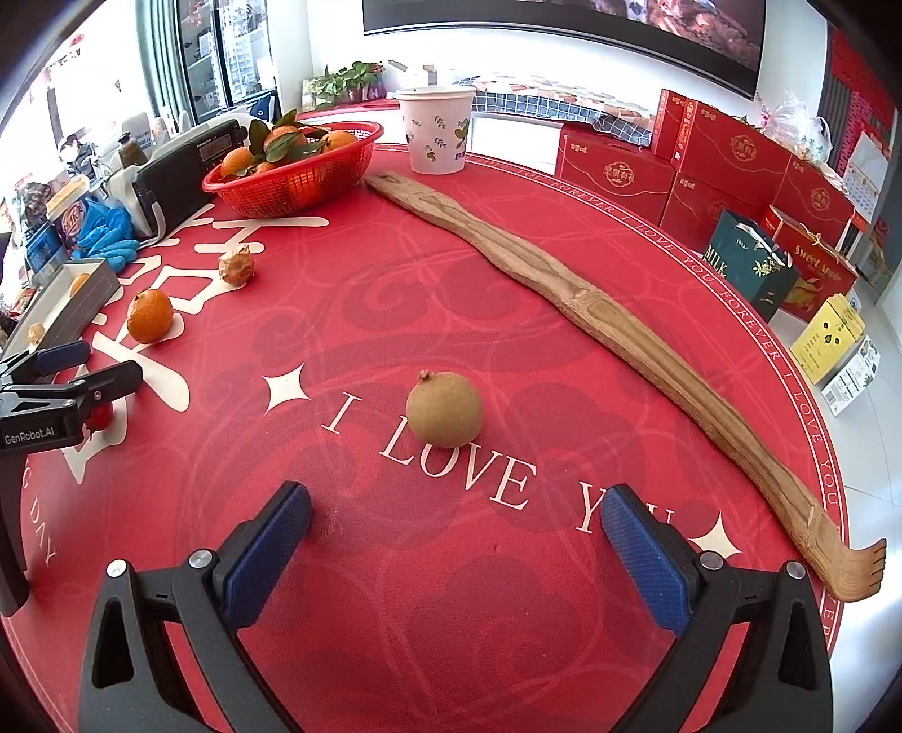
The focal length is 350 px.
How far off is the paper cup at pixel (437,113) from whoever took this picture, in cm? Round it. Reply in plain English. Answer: The estimated depth of the paper cup at pixel (437,113) from the camera is 22 cm.
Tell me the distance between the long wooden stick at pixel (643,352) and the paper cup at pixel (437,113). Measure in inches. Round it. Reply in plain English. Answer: Taking depth into account, the long wooden stick at pixel (643,352) and the paper cup at pixel (437,113) are 10 in apart.
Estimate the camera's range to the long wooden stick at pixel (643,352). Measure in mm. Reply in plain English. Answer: The depth of the long wooden stick at pixel (643,352) is 142 mm.
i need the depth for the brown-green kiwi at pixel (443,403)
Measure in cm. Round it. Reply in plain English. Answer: The distance between the lens and the brown-green kiwi at pixel (443,403) is 11 cm.
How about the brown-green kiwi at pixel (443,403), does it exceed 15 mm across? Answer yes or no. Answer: Yes.
